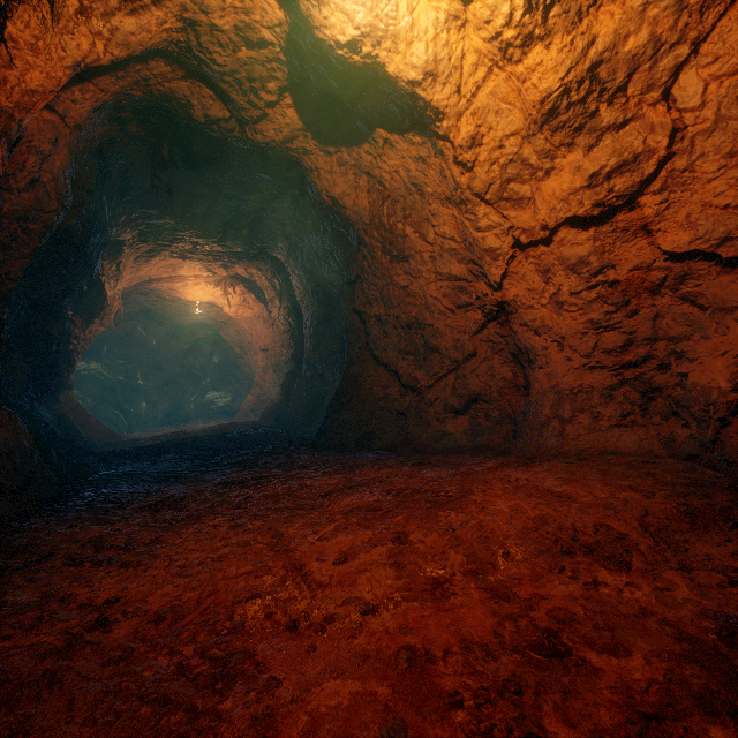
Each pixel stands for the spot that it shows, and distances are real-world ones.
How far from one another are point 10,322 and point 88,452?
259 centimetres

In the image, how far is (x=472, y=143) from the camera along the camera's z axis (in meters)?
3.77

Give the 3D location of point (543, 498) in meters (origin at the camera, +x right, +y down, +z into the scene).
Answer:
(1.11, 0.83, 2.35)

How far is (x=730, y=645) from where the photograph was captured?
1.23m

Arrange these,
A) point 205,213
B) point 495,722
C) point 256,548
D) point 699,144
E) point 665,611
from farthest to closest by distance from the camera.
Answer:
point 205,213
point 699,144
point 256,548
point 665,611
point 495,722

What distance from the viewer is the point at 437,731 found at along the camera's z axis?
1032 millimetres

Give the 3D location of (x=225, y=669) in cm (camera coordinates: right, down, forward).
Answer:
(-51, 106, 130)

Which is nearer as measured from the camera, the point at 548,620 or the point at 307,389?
the point at 548,620

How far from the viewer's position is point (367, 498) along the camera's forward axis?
9.43 feet

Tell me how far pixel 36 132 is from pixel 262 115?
95.4 inches

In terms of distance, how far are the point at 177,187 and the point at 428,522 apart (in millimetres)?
7488

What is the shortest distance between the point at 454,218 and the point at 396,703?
467cm

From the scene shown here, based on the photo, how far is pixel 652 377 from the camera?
3350 mm

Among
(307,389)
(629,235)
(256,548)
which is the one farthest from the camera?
(307,389)

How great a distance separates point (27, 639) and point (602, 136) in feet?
16.0

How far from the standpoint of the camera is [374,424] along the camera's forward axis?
5.53 metres

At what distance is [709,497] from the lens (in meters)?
2.18

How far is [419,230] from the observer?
520 cm

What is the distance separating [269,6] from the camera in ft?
11.6

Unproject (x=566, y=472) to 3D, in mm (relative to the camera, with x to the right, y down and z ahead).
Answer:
(1507, 787, 2812)

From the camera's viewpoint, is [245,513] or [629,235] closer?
[245,513]

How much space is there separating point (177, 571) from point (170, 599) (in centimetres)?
32

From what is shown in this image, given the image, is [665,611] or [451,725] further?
[665,611]
